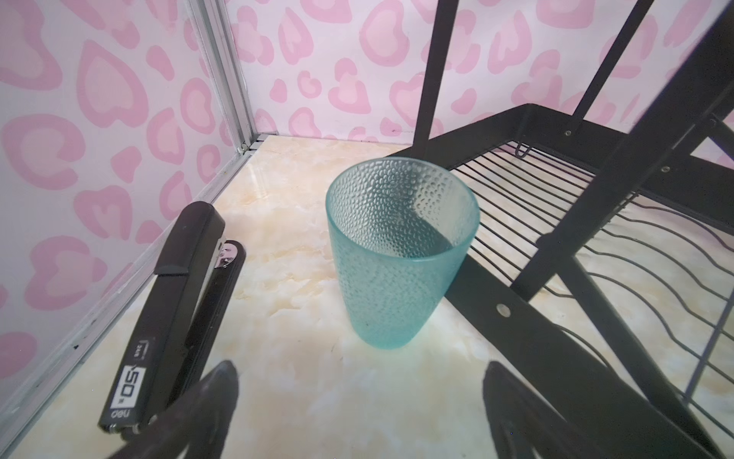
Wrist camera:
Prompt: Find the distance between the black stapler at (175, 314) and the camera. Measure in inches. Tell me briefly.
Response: 6.6 inches or so.

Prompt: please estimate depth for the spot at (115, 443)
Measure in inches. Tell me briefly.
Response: Approximately 6.2 inches.

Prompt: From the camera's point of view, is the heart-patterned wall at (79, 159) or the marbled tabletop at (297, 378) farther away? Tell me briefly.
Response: The heart-patterned wall sits farther back.

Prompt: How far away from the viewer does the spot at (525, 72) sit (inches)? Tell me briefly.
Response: That's 14.1 inches.

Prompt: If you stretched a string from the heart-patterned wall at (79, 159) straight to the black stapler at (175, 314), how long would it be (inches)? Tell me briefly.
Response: About 8.0 inches apart.

